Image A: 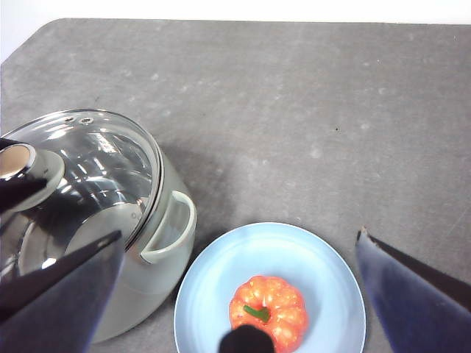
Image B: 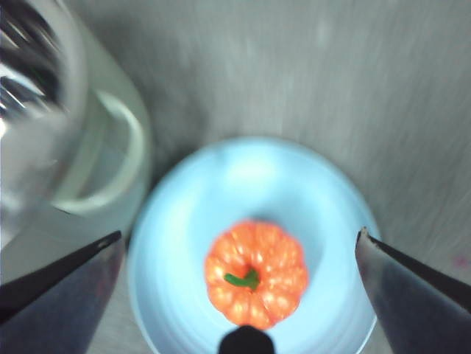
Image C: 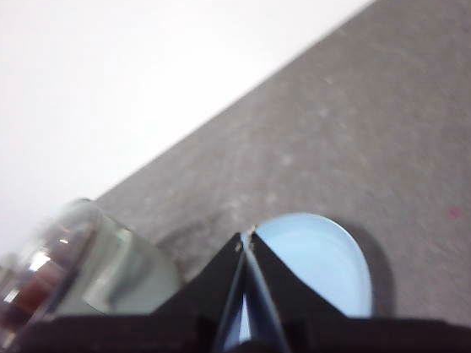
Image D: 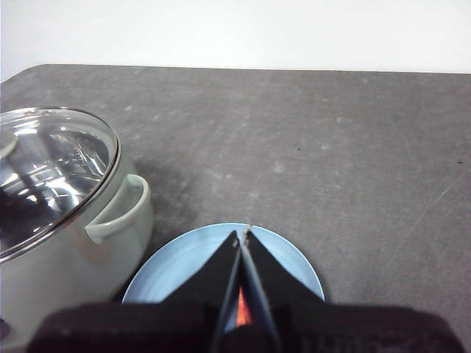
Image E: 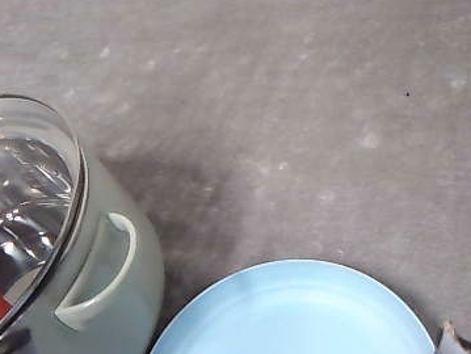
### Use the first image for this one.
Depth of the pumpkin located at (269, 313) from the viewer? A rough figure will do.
About 32 cm

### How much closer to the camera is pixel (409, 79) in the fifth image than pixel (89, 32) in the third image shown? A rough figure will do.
26 cm

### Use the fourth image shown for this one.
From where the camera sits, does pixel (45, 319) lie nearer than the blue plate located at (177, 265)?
Yep

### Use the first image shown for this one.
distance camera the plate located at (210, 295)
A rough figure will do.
About 39 cm

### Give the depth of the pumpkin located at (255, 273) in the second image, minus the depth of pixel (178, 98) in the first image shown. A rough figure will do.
-39 cm

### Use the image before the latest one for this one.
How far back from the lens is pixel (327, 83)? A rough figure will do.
About 69 cm

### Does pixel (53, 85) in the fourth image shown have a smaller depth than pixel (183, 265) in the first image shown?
Nope

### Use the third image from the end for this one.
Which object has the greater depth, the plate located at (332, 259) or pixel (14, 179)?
Pixel (14, 179)

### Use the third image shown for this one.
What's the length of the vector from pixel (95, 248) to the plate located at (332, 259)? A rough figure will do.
About 21 cm

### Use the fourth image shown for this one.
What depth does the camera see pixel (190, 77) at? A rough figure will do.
About 78 cm

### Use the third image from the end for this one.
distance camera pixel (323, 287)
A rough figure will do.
About 32 cm

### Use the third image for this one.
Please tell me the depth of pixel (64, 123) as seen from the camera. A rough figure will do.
About 94 cm

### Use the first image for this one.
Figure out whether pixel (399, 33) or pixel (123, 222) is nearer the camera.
Pixel (123, 222)

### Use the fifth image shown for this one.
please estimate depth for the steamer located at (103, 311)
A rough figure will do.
About 34 cm

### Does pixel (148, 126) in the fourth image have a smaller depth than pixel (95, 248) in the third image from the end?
Nope

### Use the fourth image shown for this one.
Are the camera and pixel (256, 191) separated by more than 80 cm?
Nope

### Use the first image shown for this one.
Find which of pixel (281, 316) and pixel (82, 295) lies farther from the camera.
Pixel (281, 316)

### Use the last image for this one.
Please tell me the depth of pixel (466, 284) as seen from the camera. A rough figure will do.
About 39 cm

